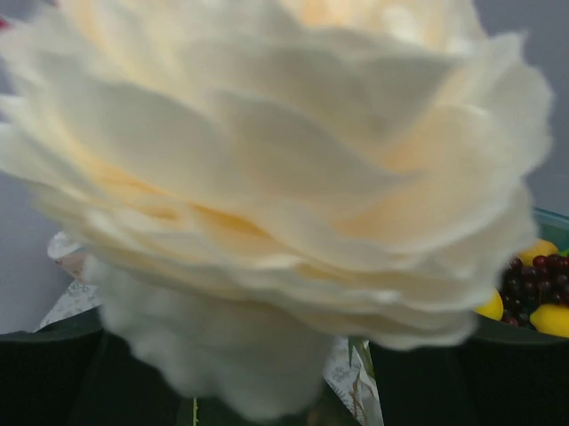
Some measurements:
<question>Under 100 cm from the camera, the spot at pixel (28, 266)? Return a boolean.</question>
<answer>true</answer>
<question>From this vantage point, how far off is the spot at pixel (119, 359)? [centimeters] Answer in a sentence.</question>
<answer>The estimated depth of the spot at pixel (119, 359) from the camera is 7.5 cm.</answer>
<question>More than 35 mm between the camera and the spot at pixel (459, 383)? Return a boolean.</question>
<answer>true</answer>
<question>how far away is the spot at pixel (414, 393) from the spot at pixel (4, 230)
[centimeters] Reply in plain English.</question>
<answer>Straight-line distance, the spot at pixel (4, 230) to the spot at pixel (414, 393): 90.9 cm.</answer>
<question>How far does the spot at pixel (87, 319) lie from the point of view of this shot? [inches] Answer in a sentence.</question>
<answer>From where the picture was taken, the spot at pixel (87, 319) is about 3.2 in away.</answer>
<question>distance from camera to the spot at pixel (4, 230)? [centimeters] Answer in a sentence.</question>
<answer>The estimated depth of the spot at pixel (4, 230) from the camera is 74.0 cm.</answer>
